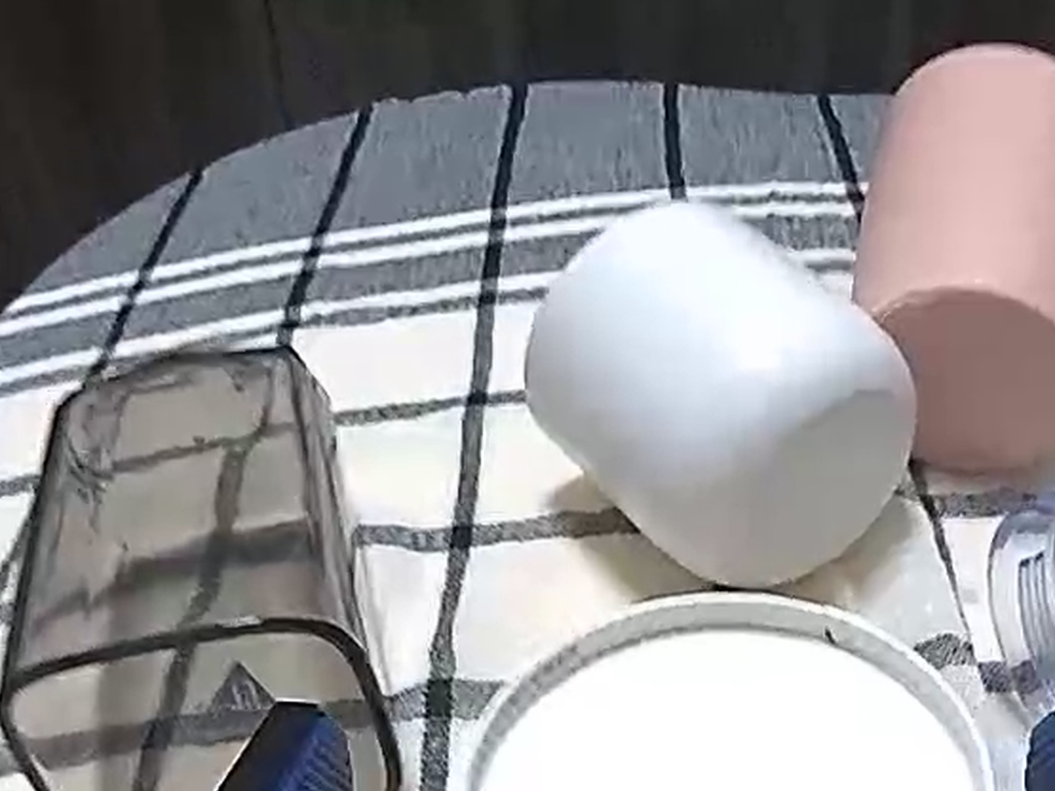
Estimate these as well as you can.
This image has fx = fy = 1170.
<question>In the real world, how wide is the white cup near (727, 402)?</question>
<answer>About 84 mm, judging by the image.</answer>
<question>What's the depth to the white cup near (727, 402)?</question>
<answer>Maybe 222 mm.</answer>
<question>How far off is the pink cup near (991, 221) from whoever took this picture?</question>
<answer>I'd say 267 mm.</answer>
